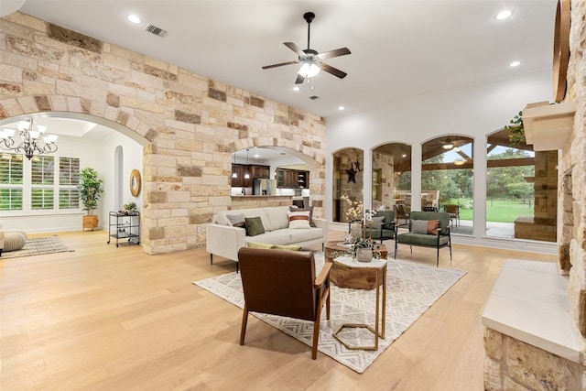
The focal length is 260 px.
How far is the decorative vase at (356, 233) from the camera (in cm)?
454.3
